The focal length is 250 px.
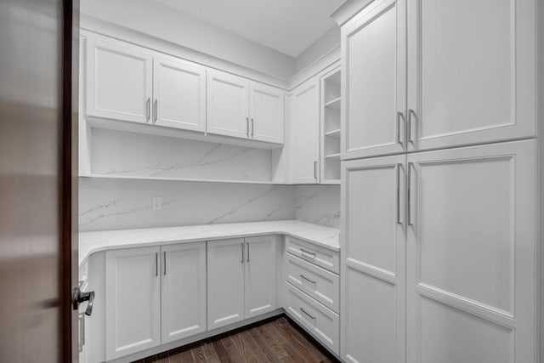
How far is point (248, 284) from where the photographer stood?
7.20 feet

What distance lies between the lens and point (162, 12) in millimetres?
2150

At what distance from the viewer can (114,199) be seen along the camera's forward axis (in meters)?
2.13

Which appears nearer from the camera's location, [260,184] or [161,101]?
[161,101]

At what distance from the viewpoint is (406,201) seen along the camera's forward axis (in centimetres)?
126

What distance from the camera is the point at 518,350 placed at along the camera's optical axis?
35.8 inches

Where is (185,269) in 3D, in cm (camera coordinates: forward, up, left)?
(192, -68, 67)

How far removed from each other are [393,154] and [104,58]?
81.2 inches

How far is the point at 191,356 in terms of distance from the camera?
1852 millimetres

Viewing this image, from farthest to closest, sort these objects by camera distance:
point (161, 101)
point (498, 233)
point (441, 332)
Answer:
point (161, 101)
point (441, 332)
point (498, 233)

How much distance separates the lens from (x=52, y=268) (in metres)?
0.54

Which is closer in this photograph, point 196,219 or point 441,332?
point 441,332

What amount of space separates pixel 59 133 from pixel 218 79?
1893mm

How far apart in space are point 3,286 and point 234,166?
2403 mm

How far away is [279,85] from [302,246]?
1.69 meters

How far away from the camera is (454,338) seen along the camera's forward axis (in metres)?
1.09

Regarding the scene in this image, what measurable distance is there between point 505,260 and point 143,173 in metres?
2.47

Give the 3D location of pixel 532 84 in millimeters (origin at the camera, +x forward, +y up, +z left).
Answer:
(865, 339, -911)

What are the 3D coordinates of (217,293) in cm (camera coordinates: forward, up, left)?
(204, -92, 45)

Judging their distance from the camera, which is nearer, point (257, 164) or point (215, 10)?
point (215, 10)

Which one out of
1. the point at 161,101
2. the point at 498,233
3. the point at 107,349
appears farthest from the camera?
the point at 161,101

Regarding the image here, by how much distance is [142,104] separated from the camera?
1.94 metres

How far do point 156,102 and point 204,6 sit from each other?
975mm
